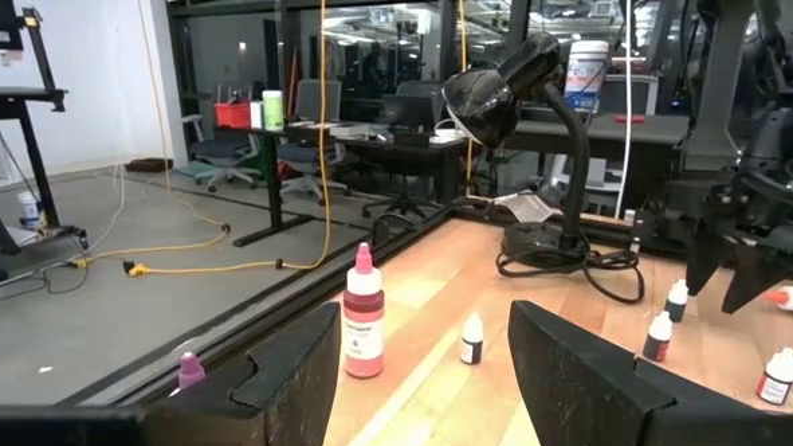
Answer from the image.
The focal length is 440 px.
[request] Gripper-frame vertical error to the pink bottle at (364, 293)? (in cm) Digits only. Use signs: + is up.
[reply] -10.2
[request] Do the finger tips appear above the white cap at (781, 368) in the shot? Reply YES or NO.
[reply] YES.
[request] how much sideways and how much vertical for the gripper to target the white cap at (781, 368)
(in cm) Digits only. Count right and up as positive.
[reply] 31.1, -16.0
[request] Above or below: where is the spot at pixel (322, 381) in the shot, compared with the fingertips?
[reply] Below.
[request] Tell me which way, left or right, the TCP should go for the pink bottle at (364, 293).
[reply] left
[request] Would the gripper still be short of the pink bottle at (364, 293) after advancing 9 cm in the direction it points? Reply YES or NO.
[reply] YES.
